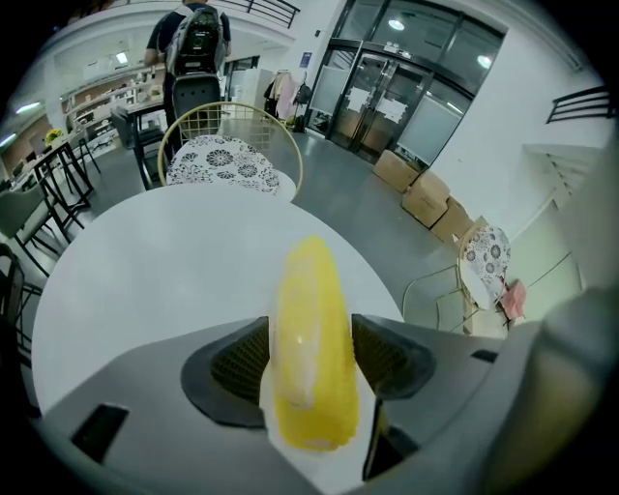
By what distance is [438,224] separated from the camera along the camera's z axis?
1.887m

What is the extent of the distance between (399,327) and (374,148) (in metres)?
4.090

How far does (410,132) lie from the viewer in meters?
2.351

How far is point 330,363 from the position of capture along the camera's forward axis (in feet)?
0.241

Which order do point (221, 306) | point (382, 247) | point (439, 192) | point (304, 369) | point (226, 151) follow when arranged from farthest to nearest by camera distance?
point (439, 192)
point (382, 247)
point (226, 151)
point (221, 306)
point (304, 369)

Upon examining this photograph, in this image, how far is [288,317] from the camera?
8.6 cm

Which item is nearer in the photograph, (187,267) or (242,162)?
(187,267)

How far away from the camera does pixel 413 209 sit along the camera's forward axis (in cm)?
204.1

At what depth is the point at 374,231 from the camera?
5.121ft

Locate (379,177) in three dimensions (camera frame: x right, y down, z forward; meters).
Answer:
(1.425, -1.427, 2.706)

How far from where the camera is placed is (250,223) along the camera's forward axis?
6.45 inches

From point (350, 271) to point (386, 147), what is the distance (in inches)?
155.94

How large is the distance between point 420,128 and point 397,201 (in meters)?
1.960

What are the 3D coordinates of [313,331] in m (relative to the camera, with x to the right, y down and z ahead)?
(0.002, 0.051, 0.081)

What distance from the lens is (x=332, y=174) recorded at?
2125mm

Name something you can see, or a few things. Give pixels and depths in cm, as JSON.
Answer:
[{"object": "corn cob", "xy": [309, 349], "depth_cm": 7.6}]

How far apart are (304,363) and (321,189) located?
6.195 feet

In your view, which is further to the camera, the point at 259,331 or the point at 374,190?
the point at 374,190
